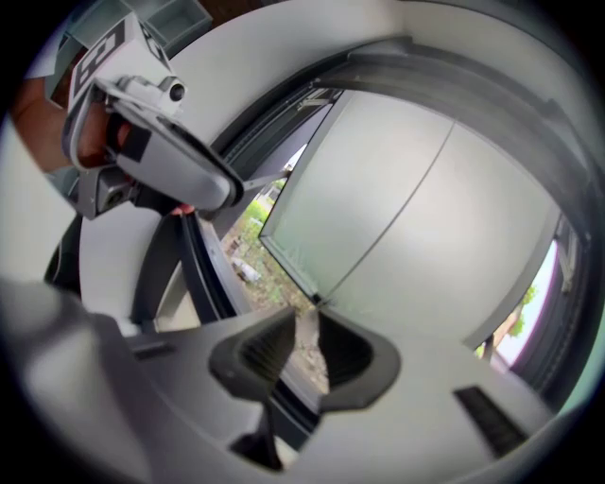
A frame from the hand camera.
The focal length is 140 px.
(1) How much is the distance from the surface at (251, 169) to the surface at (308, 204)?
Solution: 0.231 m.
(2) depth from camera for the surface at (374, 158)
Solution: 0.376 m.
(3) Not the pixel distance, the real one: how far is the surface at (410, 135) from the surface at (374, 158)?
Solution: 0.134 m.
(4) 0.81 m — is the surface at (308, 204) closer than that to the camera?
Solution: Yep.
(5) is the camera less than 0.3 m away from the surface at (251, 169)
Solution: Nope.
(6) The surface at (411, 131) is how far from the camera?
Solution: 0.303 m.
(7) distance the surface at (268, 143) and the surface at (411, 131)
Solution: 0.442 m.
